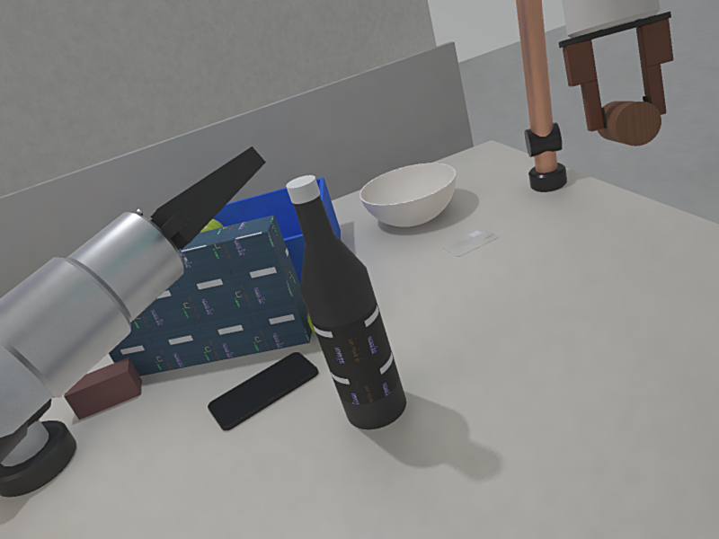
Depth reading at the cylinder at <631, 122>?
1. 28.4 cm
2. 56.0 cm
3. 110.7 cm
2
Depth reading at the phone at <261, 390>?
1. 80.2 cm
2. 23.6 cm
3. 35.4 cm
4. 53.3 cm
1
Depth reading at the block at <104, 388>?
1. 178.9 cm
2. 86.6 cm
2
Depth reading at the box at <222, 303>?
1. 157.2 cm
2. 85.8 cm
2
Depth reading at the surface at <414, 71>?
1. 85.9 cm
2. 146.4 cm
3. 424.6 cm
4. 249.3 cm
2
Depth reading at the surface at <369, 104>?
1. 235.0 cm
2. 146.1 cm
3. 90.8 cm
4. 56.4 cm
2
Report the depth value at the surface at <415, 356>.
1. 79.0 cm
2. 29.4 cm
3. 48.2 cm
1
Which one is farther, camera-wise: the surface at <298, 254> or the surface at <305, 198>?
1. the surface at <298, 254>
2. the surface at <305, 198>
1
